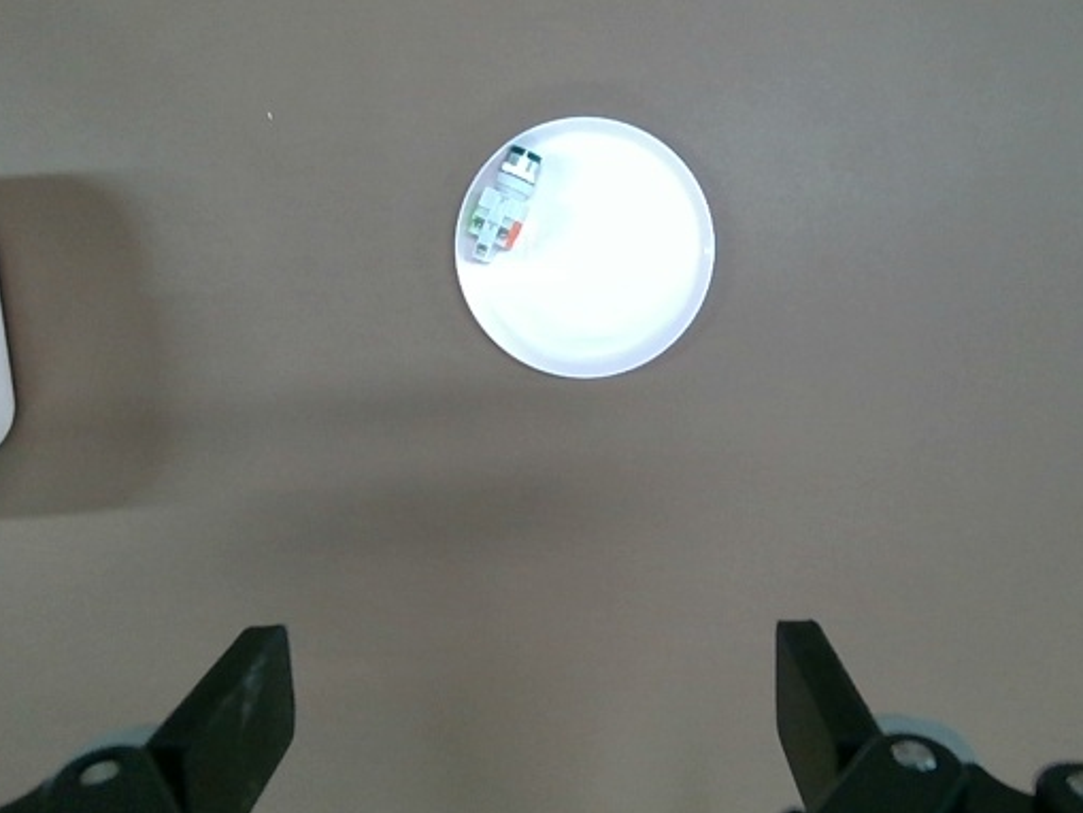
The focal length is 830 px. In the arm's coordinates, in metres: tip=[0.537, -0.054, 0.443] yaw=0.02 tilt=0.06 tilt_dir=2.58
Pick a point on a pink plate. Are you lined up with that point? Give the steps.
Pink plate: pixel (626, 303)
Going straight down, the gripper lands at: (599, 374)
Offset right in the picture ≈ 0.020 m
Offset up in the picture ≈ 0.051 m
Picture right, in the arm's axes = (cos(yaw), sin(yaw)) = (cos(0.02), sin(0.02)) = (1.000, 0.020)
Picture up, in the arm's axes = (-sin(yaw), cos(yaw)) = (-0.020, 1.000)
Move = offset right × picture right + offset up × picture up = 0.020 × (1.000, 0.020) + 0.051 × (-0.020, 1.000) = (0.019, 0.051) m
Goal = tip + move = (0.537, -0.054) + (0.019, 0.051) = (0.556, -0.003) m
Length of the move = √(0.019² + 0.051²) = 0.054 m
Lined up (within 0.02 m)? 0.054 ≥ 0.02, so no
